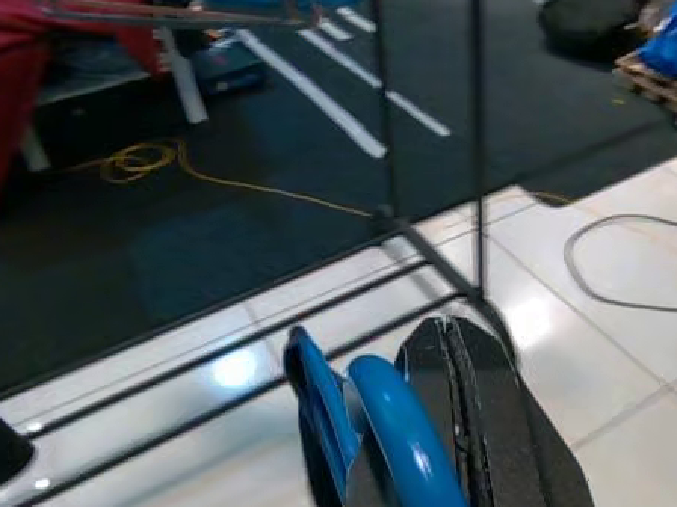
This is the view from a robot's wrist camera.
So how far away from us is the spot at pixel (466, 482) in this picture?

2.7 inches.

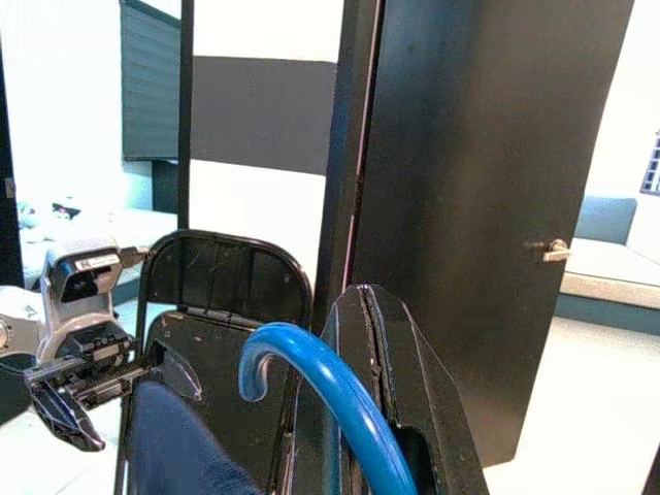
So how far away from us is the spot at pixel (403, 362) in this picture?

3.0 inches.

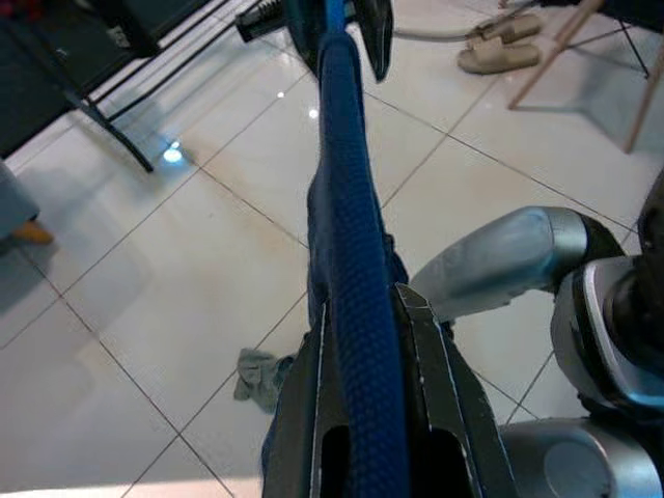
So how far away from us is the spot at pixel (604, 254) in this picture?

14.8 inches.

